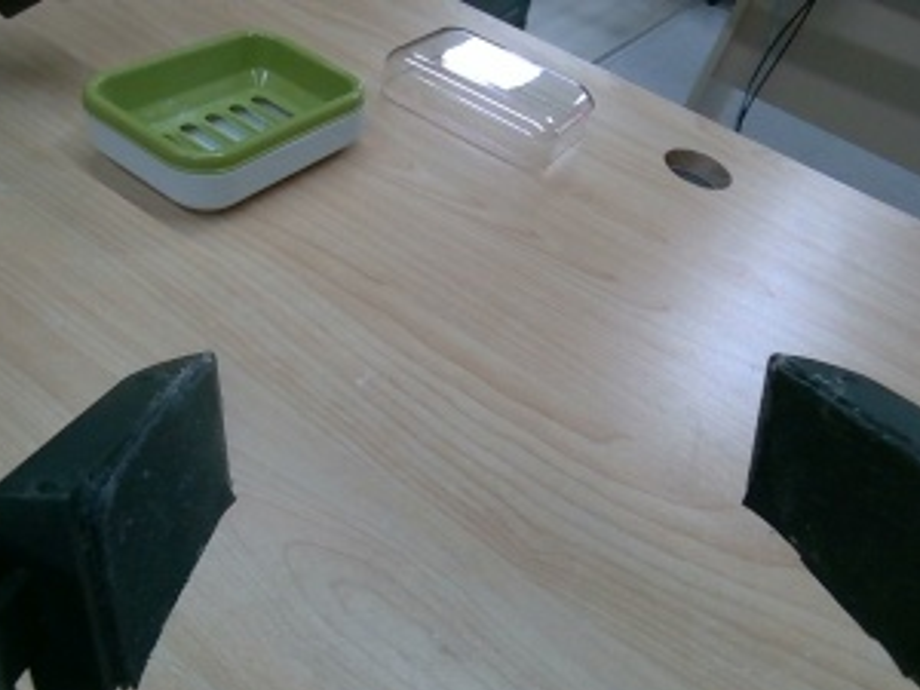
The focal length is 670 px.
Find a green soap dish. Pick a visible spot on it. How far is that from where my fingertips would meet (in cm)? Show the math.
Where the fingertips would meet: at (505, 406), depth ≈ 11.2 cm
Green soap dish: at (216, 115), depth ≈ 37.2 cm
Forward = object depth - fingertip depth = 37.2 - 11.2 = 26.0 cm
Right of the fingertips ≈ -14.1 cm
Down from the fingertips ≈ -14.8 cm
Straight-line distance = sqrt(forward^2 + right^2 + down^2) = sqrt(26.0^2 + (-14.1)^2 + (-14.8)^2) = 33.1 cm
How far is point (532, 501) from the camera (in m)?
0.255
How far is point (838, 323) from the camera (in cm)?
36.9
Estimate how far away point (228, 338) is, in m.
0.282
